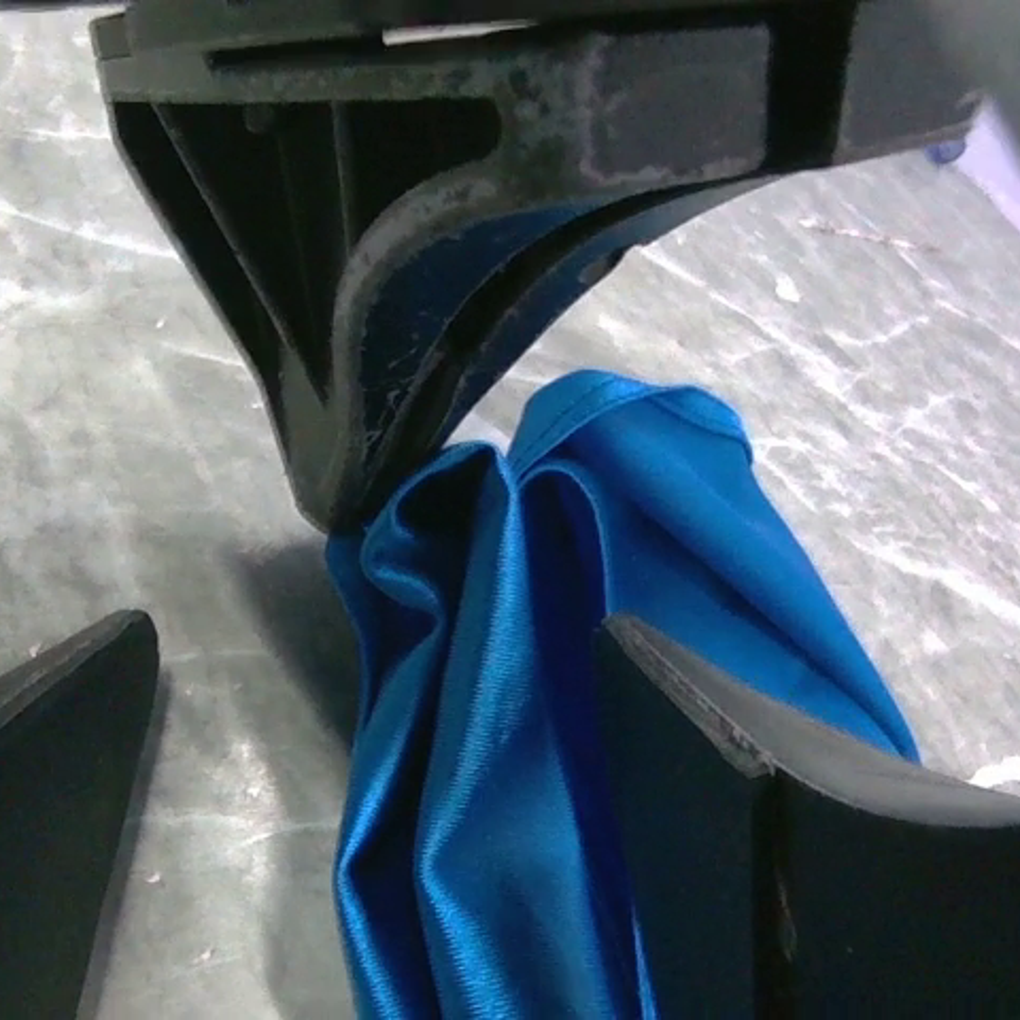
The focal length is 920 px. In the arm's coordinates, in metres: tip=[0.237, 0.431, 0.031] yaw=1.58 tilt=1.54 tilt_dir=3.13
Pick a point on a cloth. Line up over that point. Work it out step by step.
Cloth: pixel (496, 766)
Spot straight below the gripper: (361, 645)
Gap right in the image ≈ 0.017 m
Gap up in the image ≈ -0.024 m
Image right, in the arm's axes = (cos(yaw), sin(yaw)) = (cos(1.58), sin(1.58)) = (-0.009, 1.000)
Image up, in the arm's axes = (-sin(yaw), cos(yaw)) = (-1.000, -0.009)
Move = gap right × image right + gap up × image up = 0.017 × (-0.009, 1.000) + (-0.024) × (-1.000, -0.009) = (0.024, 0.017) m
Goal = tip + move = (0.237, 0.431) + (0.024, 0.017) = (0.261, 0.448) m
Distance to move = √(0.024² + 0.017²) = 0.029 m
Lined up before moving (within 0.02 m)? 0.029 ≥ 0.02, so no
